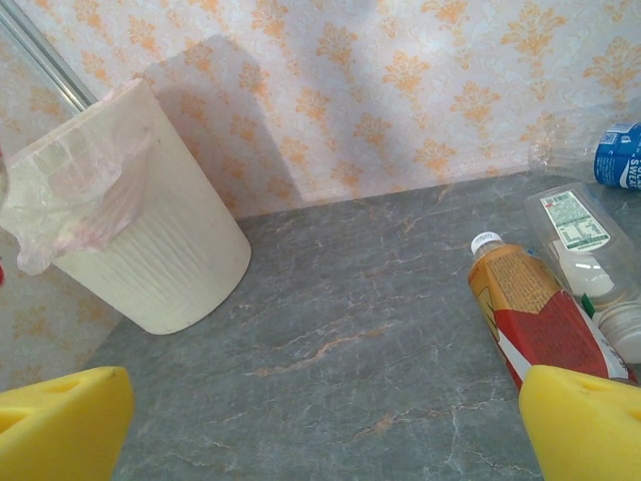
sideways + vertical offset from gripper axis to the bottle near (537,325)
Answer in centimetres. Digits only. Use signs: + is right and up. (14.8, -10.1)
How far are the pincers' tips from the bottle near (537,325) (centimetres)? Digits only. 23.2
